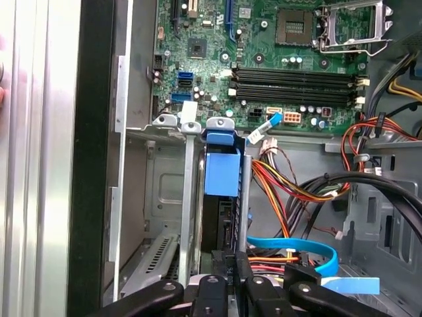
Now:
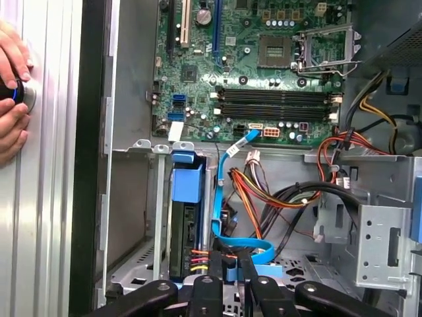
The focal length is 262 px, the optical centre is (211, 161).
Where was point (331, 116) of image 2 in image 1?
[358, 100]
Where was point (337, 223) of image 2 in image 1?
[369, 218]
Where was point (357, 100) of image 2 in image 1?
[384, 84]
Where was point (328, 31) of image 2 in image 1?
[355, 5]
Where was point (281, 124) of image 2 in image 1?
[302, 108]
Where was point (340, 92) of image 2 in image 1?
[366, 74]
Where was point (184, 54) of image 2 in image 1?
[191, 25]
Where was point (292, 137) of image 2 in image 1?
[314, 123]
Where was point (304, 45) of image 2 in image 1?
[328, 21]
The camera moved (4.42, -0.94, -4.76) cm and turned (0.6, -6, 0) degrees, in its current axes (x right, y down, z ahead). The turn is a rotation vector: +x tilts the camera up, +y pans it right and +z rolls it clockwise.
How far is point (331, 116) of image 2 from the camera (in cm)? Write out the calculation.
Same point in image 1: (358, 100)
Lens distortion: small
With the camera's turn undone = (358, 100) rotated by (-0.6, 6, 0) degrees = (396, 99)
Shift in x = 396 - 331 = 65 px
Pixels from centre = 396 - 211 = 185 px
Depth = (focal length * move right - pixels from centre * move ahead) / shift = (262 * 4.42 - 185 * (-4.76)) / 65 = (1158.04 - (-880.6)) / 65 = 2038.64 / 65 = 31.4 cm
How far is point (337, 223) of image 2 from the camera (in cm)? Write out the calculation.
Same point in image 1: (369, 218)
Lens distortion: small
With the camera's turn undone = (369, 218) rotated by (-0.6, 6, 0) degrees = (410, 225)
Shift in x = 410 - 337 = 73 px
Pixels from centre = 410 - 211 = 199 px
Depth = (focal length * move right - pixels from centre * move ahead) / shift = (262 * 4.42 - 199 * (-4.76)) / 73 = (1158.04 - (-947.24)) / 73 = 2105.28 / 73 = 28.8 cm
